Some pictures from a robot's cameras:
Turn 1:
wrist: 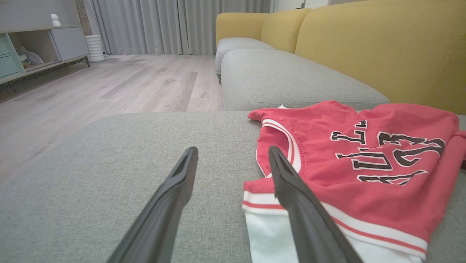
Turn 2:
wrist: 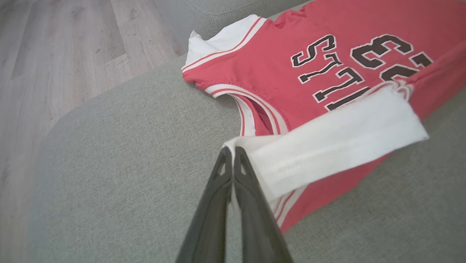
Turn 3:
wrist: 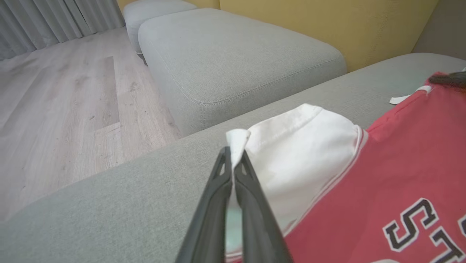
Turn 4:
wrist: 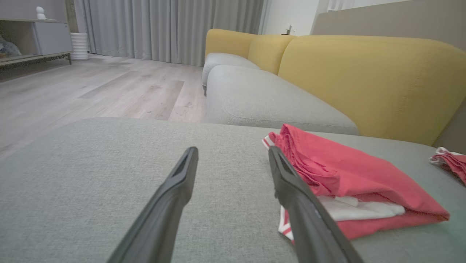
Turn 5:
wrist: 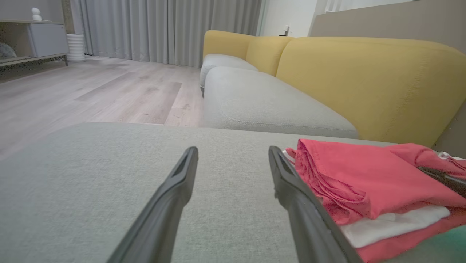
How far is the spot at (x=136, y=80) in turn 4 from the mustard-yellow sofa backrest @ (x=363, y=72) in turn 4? 204.4 centimeters
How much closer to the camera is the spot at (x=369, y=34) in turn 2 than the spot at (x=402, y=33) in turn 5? 60.7 centimeters
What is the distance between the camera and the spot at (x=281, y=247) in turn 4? 17.0 centimeters
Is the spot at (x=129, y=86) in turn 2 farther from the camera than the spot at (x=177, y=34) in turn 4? no
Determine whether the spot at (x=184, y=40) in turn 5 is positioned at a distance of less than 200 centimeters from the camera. no
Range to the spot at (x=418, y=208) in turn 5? 19.8 centimeters
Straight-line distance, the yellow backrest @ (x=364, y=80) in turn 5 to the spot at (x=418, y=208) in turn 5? 68.4 centimeters
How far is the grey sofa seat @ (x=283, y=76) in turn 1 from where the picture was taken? 66.1 centimeters
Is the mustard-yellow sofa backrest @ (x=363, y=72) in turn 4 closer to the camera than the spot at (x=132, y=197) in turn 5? no
